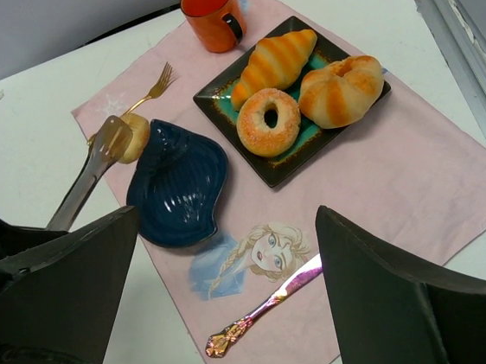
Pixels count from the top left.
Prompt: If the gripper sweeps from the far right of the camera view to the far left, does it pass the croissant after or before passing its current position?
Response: before

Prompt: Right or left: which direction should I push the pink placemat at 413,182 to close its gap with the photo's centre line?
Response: left

